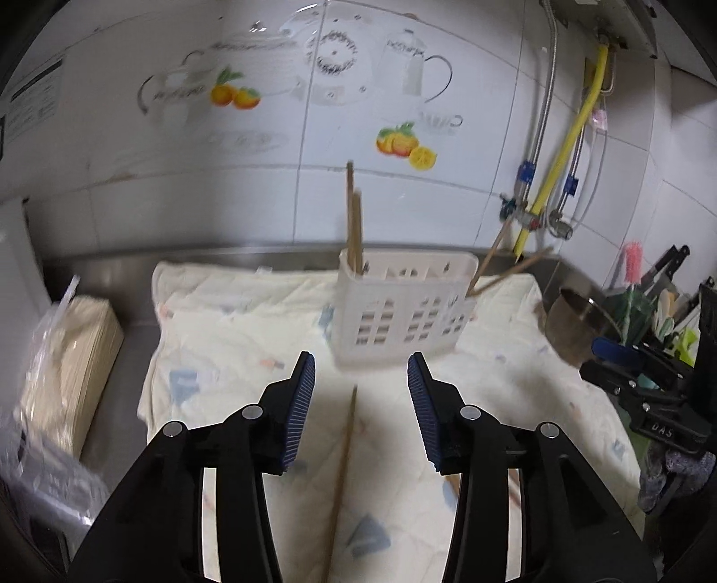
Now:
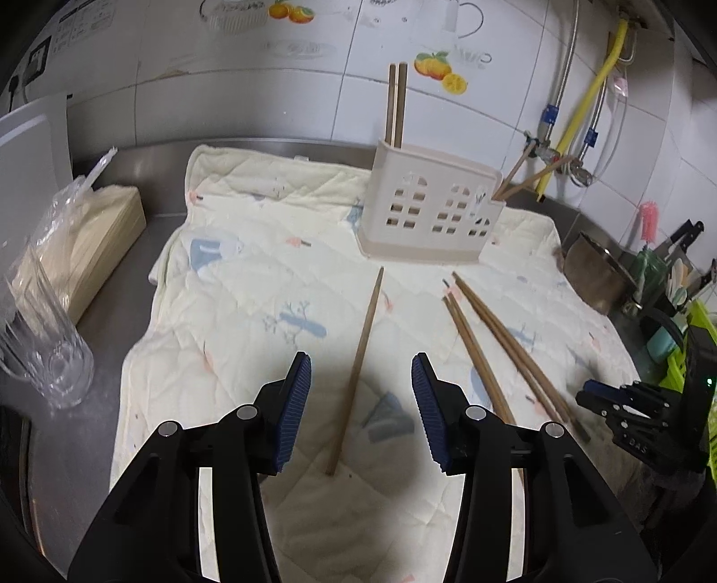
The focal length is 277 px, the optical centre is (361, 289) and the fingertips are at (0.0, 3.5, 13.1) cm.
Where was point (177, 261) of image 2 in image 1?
[160, 398]
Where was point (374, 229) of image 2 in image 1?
[345, 350]
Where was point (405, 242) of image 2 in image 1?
[377, 355]
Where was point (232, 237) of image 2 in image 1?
[207, 364]
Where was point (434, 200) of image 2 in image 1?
[403, 316]
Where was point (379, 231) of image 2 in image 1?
[349, 350]
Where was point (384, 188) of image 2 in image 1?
[349, 314]
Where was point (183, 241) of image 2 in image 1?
[162, 371]
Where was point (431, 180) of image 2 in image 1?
[398, 300]
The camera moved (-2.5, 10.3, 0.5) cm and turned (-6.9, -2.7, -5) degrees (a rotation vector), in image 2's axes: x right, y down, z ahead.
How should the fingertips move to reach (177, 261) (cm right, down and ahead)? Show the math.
Match in image 1: (160, 398)
Lens distortion: too large to triangulate
Estimated depth ≈ 24.8 cm
Right of the camera ≈ -19.7 cm
Down from the camera ≈ -3.0 cm
From the fingertips = (right, down, depth) - fingertips = (-19.7, -3.0, 24.8) - (0.0, 3.5, 13.1) = (-19.7, -6.5, 11.7) cm
Between the fingers? no
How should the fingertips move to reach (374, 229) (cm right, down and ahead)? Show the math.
Match in image 1: (345, 350)
Lens distortion: small
Corrected for the turn = (345, 350) rotated by (6.9, 2.7, 5) degrees = (355, 315)
Parallax in y = 315 - 229 = 86 px
Pixels from centre = 315 - 289 = 26 px
Depth = (focal length × move down - pixels from centre × move ahead) / parallax = (277 × 10.3 - 26 × 0.5) / 86 = (2853.1 - 13) / 86 = 2840.1 / 86 = 33.0 cm
Right of the camera ≈ 1.7 cm
Down from the camera ≈ -7.3 cm
From the fingertips = (right, down, depth) - fingertips = (1.7, -7.3, 33.0) - (0.0, 3.5, 13.1) = (1.7, -10.8, 19.9) cm
Between the fingers? no
